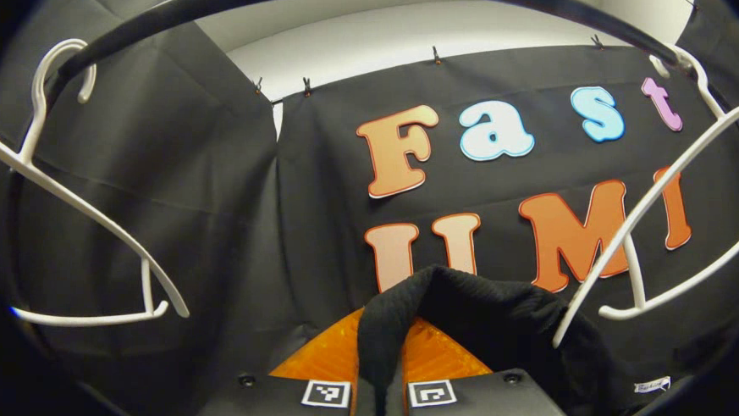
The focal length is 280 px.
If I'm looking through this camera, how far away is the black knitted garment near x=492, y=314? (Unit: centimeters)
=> 15.0 cm
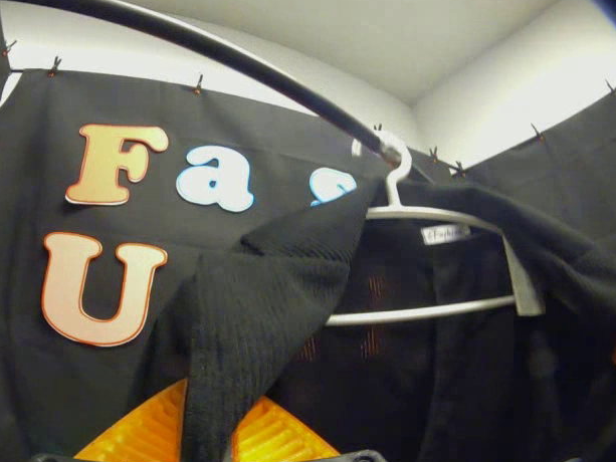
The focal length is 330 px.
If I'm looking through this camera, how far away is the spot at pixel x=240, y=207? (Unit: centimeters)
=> 87.2 cm
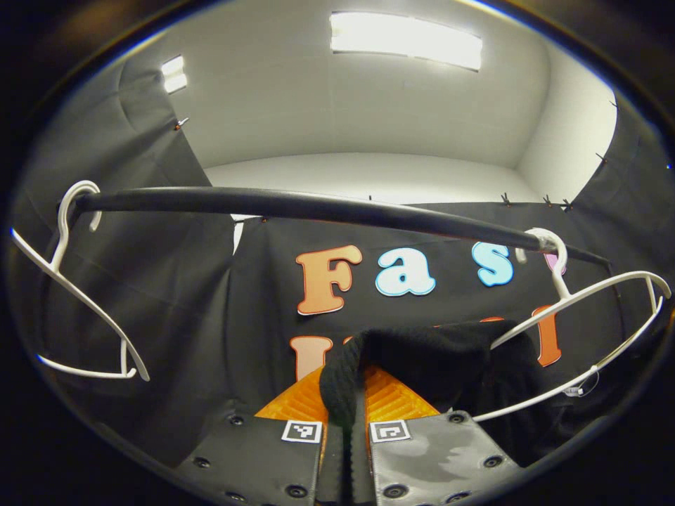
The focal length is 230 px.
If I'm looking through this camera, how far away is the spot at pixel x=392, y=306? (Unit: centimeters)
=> 74.9 cm
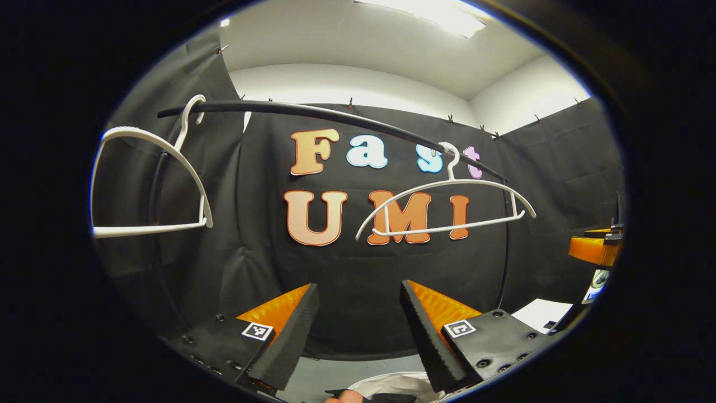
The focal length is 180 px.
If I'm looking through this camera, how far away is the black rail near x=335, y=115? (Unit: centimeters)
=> 20.2 cm
